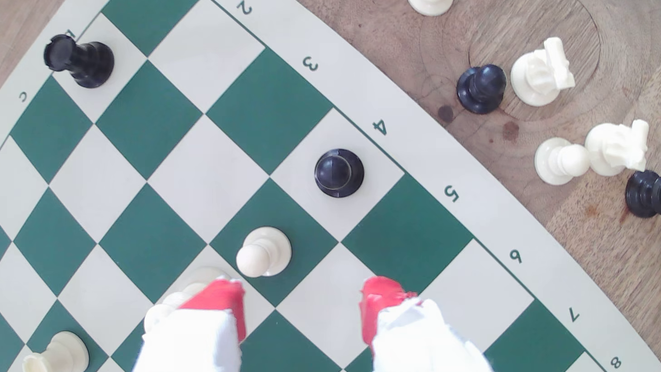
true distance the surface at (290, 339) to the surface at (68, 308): 10 cm
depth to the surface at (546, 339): 21 cm
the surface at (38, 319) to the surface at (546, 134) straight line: 24 cm
